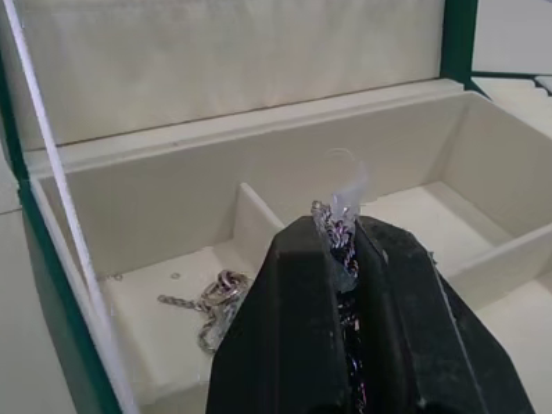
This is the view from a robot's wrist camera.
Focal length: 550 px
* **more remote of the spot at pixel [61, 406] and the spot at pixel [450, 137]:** spot at pixel [450, 137]
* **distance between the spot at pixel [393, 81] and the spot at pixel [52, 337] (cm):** 20.1
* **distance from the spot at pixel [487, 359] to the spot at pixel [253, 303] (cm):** 3.0
